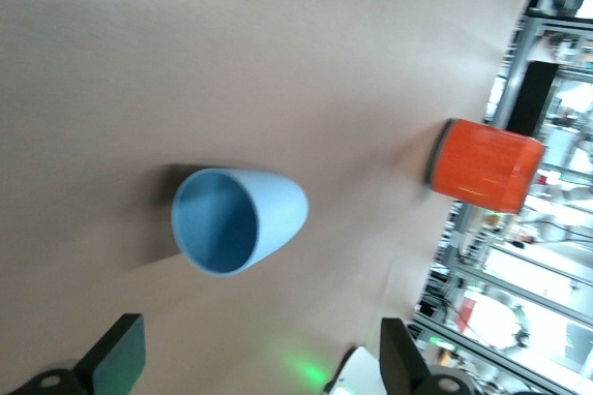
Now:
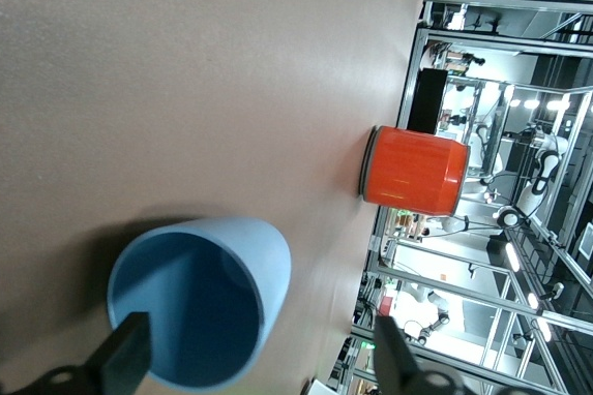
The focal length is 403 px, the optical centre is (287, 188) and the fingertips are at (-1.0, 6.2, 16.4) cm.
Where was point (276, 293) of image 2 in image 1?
[279, 232]
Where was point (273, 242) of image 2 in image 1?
[292, 197]
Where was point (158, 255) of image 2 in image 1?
[209, 184]
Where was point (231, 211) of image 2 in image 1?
[271, 171]
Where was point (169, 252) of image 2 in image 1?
[216, 184]
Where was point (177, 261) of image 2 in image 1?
[221, 190]
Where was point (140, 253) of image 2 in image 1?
[197, 180]
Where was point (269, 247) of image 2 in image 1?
[286, 199]
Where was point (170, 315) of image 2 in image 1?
[214, 224]
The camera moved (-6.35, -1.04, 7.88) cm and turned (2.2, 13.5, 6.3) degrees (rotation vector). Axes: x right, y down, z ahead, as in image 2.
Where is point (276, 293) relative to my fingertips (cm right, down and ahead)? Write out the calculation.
In image 1: (279, 232)
Lens distortion: small
With the camera's turn undone = (279, 232) rotated by (-2.2, -13.5, -6.3) degrees = (188, 255)
Disparity in x = 188 - 276 = -88 px
Pixels from centre = 188 - 287 = -99 px
Depth = (focal length × move right - pixels from centre × move ahead) / disparity = (403 × (-6.35) - (-99) × 7.88) / (-88) = (-2559.05 - (-780.12)) / (-88) = -1778.93 / (-88) = 20.2 cm
Right of the camera = (x - centre x) × depth / focal length = (276 - 287) × 20.2 / 403 = -0.6 cm
Down from the camera = (y - centre y) × depth / focal length = (293 - 188) × 20.2 / 403 = 5.3 cm
From the fingertips = (right, down, depth) - fingertips = (-0.6, 5.3, 20.2) - (-1.0, 6.2, 16.4) = (0.4, -0.9, 3.8) cm
If I closed now, would that point be between the fingertips? no
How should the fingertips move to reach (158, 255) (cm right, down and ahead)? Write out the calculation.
In image 1: (209, 184)
Lens distortion: small
With the camera's turn undone = (209, 184) rotated by (-2.2, -13.5, -6.3) degrees = (105, 215)
Disparity in x = 105 - 158 = -53 px
Pixels from centre = 105 - 287 = -182 px
Depth = (focal length × move right - pixels from centre × move ahead) / disparity = (403 × (-6.35) - (-182) × 7.88) / (-53) = (-2559.05 - (-1434.16)) / (-53) = -1124.89 / (-53) = 21.2 cm
Right of the camera = (x - centre x) × depth / focal length = (158 - 287) × 21.2 / 403 = -6.8 cm
Down from the camera = (y - centre y) × depth / focal length = (255 - 188) × 21.2 / 403 = 3.5 cm
From the fingertips = (right, down, depth) - fingertips = (-6.8, 3.5, 21.2) - (-1.0, 6.2, 16.4) = (-5.8, -2.7, 4.8) cm
If I closed now, would that point be between the fingertips? no
